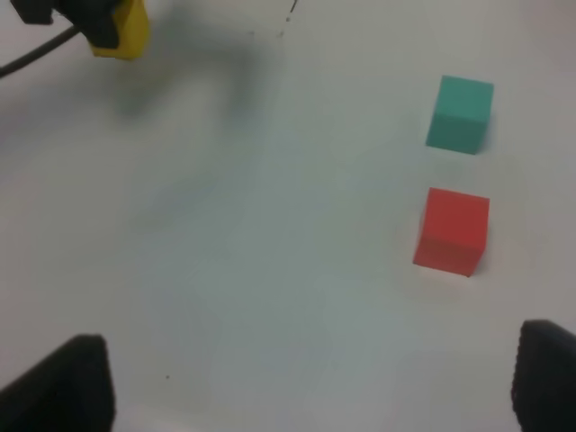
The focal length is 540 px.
Operator: I'm curious how wide the red block seen at [452, 230] is. I need it in centimetres.
Robot: 4.0 cm
Operator: Estimate how far from the lens the red block seen at [452, 230] is. I need it in centimetres.
Robot: 34.9 cm
Operator: Can you estimate how far the teal block seen at [459, 113] is from the red block seen at [452, 230]? I need it in centimetres.
Robot: 10.6 cm
